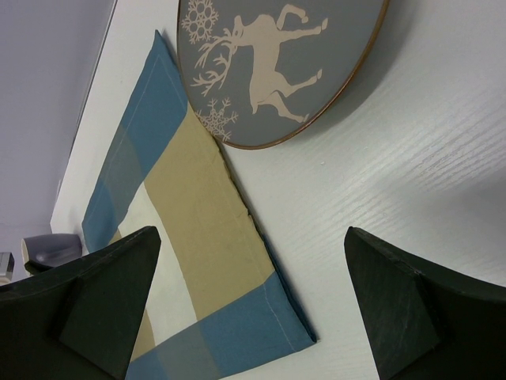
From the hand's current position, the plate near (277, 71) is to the right.
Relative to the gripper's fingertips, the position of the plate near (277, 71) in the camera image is higher.
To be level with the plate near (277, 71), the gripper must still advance 14cm.
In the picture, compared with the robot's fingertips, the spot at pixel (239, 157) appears higher.
